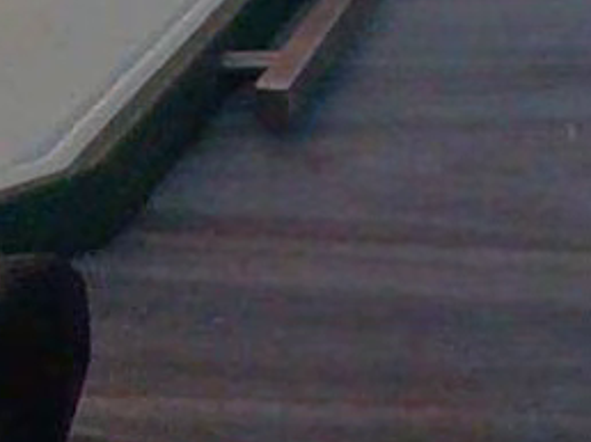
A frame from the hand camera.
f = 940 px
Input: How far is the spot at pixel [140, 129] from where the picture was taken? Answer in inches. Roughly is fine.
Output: The spot at pixel [140, 129] appears at a camera distance of 10 inches.
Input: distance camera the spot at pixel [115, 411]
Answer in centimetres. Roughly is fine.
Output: In camera coordinates, the spot at pixel [115, 411] has a depth of 19 centimetres.
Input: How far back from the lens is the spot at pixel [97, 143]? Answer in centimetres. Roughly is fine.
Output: The spot at pixel [97, 143] lies at roughly 24 centimetres from the camera.
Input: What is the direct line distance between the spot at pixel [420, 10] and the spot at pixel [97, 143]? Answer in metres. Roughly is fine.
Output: The real-world distance between the spot at pixel [420, 10] and the spot at pixel [97, 143] is approximately 0.15 metres.
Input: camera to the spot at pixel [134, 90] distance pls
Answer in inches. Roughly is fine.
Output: Looking through the camera, the spot at pixel [134, 90] is about 10 inches away.
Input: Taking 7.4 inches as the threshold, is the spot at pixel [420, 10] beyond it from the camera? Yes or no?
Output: yes
